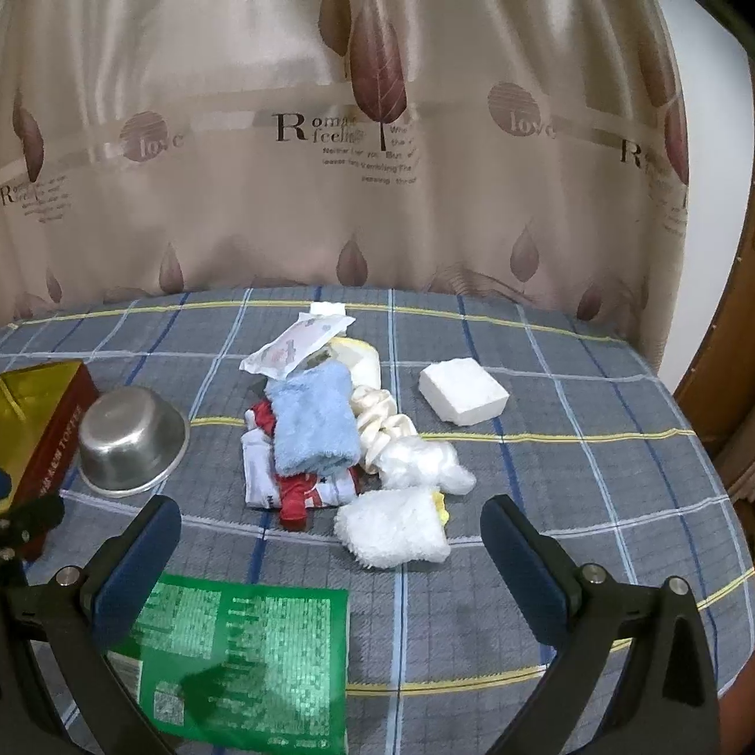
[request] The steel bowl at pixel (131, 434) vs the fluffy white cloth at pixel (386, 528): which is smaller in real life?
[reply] the fluffy white cloth
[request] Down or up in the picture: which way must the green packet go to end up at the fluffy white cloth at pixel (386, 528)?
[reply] up
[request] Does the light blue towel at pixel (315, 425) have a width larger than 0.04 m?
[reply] yep
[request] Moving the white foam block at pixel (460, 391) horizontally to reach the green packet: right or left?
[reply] left
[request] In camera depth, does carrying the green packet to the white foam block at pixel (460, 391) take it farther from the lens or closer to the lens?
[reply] farther
